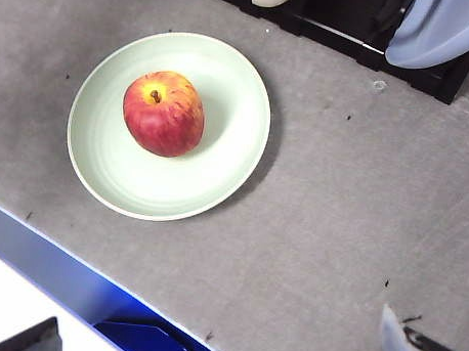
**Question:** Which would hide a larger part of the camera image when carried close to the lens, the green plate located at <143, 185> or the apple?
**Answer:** the green plate

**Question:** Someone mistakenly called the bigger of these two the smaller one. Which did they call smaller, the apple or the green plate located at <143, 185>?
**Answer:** the green plate

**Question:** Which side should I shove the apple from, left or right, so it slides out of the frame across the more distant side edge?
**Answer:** left

